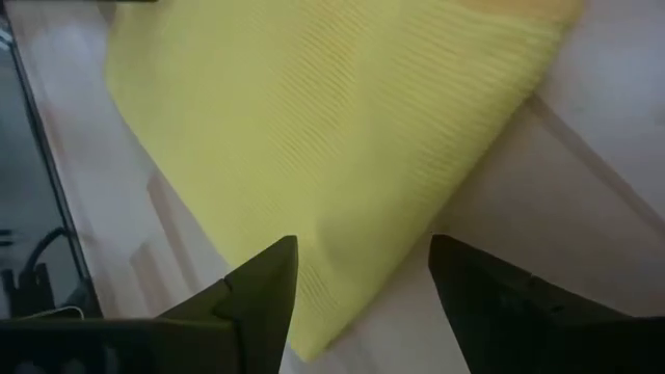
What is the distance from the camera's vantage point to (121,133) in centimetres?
19.1

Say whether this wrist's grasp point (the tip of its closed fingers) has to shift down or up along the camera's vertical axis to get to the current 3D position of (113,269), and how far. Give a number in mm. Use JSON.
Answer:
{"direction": "down", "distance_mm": 29}

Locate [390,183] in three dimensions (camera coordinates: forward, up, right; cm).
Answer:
(10.5, 0.2, 1.7)

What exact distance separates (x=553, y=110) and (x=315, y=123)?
0.07 m

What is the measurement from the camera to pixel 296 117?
0.13 meters

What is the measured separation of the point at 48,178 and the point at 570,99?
0.31m

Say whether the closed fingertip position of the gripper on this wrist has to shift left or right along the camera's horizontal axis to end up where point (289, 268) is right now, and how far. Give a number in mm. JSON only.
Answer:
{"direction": "left", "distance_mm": 23}

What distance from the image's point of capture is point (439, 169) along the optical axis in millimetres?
98

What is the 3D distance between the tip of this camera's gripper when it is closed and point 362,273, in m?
0.01

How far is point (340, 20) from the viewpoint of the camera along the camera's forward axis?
117mm

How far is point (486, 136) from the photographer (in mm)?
92

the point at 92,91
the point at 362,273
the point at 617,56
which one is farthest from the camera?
the point at 92,91

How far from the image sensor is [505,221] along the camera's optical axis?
0.301ft

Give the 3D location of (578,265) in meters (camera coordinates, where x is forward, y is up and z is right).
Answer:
(0.083, -0.019, 0.061)

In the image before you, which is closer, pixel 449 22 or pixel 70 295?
pixel 449 22

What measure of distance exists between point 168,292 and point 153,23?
0.14m

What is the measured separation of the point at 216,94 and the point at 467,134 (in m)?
0.11

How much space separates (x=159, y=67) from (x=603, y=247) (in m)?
0.19

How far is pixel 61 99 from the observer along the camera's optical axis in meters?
0.23

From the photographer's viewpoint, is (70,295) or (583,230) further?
(70,295)

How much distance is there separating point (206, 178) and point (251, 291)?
9.9 cm

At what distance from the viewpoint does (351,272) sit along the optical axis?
0.11 metres

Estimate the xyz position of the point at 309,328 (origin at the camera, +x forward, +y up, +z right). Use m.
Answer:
(0.124, -0.052, -0.010)

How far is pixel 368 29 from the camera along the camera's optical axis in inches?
4.33

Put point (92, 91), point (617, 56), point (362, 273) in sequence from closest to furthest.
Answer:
point (617, 56) → point (362, 273) → point (92, 91)

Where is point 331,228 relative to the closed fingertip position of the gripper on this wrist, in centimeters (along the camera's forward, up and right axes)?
(0.8, 0.5, -1.2)
